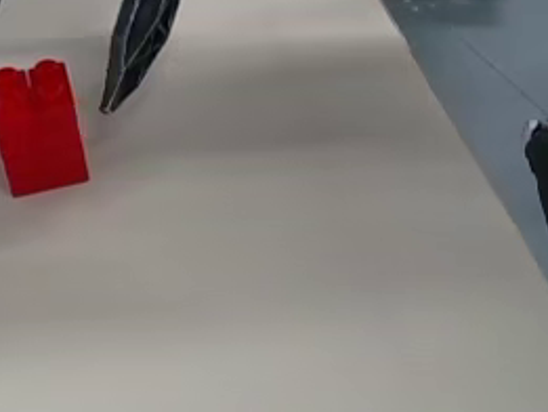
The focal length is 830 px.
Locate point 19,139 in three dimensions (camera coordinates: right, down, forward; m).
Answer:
(-0.092, -0.024, 0.292)

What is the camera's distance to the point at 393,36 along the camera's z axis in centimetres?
38.1

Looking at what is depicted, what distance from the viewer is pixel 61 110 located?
292 millimetres

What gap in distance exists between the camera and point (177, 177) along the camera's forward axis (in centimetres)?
31.3

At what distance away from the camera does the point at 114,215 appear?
299 millimetres

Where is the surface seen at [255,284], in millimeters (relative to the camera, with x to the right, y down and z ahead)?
(-7, 25, 277)

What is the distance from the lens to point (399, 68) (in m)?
0.363

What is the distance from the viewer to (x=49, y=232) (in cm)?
29.3

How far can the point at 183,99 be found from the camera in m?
0.348

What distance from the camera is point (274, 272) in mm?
281

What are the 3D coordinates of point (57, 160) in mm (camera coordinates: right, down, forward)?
(-80, -17, 303)

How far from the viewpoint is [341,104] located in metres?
0.345
